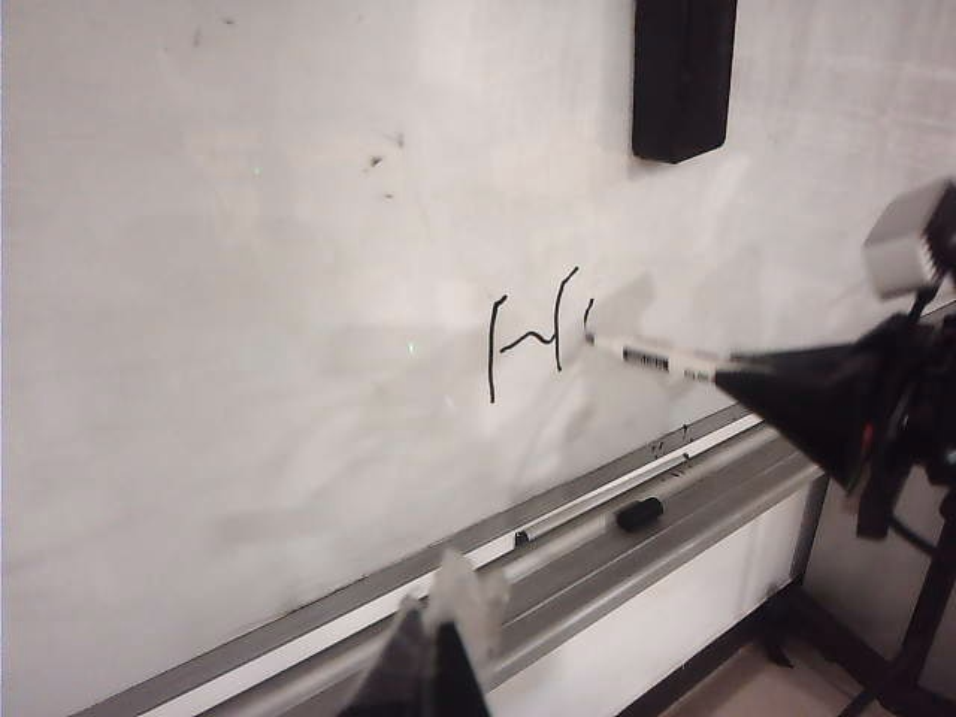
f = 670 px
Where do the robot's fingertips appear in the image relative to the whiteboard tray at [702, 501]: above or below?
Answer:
below
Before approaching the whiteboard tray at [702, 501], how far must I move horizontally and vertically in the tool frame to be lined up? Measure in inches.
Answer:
right by 6.6 in; down by 5.8 in
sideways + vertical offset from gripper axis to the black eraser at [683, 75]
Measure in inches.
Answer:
right by 4.3 in; up by 5.8 in
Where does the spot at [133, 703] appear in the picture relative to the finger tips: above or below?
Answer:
below
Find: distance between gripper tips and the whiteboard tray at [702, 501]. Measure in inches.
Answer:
13.4 in
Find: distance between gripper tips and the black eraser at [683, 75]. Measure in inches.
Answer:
11.4 in
